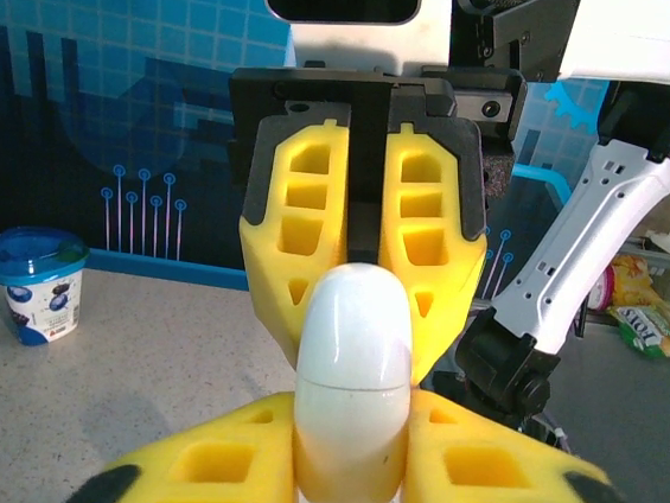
How far off is the spot at pixel <556, 107> from whoever took this picture in inches? No need to be exact.

26 inches

closer to camera: the white case at <353, 383> or the spot at pixel <228, 337>?

The white case at <353, 383>

What's farther from the viewpoint: the spot at pixel <103, 53> or the spot at pixel <631, 125>?

The spot at pixel <103, 53>

how far away is the spot at pixel <607, 218> from the camera in this shot
Measure in inches. No need to be exact.

15 inches

Give the depth of the spot at pixel <530, 400> relative to the camera. Measure in inches. No need to be exact.

16 inches

Camera distance of the spot at pixel <476, 46> in inches? No need to be exact.

8 inches

What's the straight distance from the spot at pixel <607, 218> over to the white case at <353, 383> in inches? No need to be exact.

16 inches

